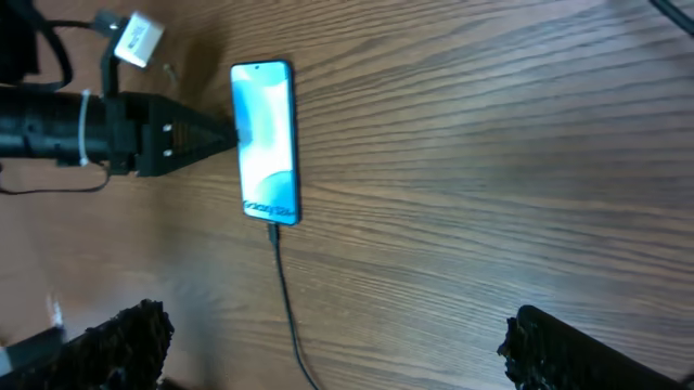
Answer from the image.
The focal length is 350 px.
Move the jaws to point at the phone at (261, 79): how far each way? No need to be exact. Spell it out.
left: seventy-eight millimetres; up: thirty-two millimetres
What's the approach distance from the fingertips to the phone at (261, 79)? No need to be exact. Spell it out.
two hundred sixty-seven millimetres
